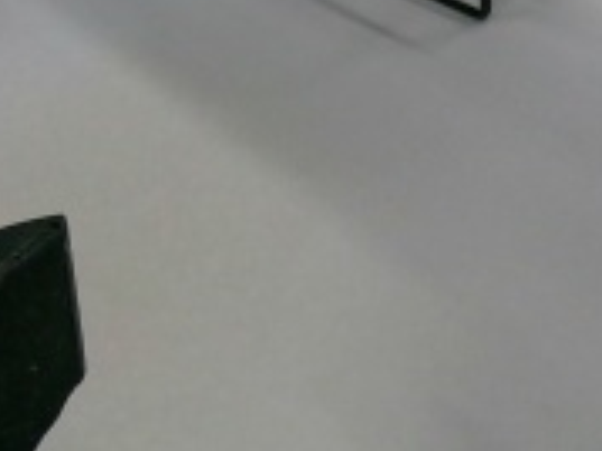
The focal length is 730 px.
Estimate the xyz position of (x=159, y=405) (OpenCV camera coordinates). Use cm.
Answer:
(-3.6, 4.7, 19.8)

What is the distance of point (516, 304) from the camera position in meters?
0.19

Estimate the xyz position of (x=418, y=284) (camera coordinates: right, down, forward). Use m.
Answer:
(0.033, 0.016, 0.203)

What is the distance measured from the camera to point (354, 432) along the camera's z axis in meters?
0.18

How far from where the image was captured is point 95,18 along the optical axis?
1.070 ft

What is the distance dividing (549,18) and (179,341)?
174 mm

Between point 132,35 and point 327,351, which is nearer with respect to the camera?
point 327,351

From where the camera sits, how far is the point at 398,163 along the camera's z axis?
9.16 inches

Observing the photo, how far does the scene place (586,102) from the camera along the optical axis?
0.758ft

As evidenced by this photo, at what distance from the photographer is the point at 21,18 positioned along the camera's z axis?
339 millimetres

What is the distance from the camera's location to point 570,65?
0.797ft

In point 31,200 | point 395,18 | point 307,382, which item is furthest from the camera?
point 395,18

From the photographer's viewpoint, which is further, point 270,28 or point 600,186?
point 270,28

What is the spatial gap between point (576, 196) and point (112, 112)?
171 millimetres

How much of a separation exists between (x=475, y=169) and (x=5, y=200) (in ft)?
0.53

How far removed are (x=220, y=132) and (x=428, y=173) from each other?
0.255 ft

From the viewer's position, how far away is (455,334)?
190 millimetres

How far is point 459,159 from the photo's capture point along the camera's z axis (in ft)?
0.75

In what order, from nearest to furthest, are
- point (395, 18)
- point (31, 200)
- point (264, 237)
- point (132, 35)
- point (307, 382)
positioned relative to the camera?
1. point (307, 382)
2. point (264, 237)
3. point (31, 200)
4. point (395, 18)
5. point (132, 35)

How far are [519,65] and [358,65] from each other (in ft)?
0.19

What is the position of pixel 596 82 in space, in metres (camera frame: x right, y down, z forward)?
(0.100, -0.048, 0.236)

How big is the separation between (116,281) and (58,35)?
0.479 ft

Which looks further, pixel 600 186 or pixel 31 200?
pixel 31 200
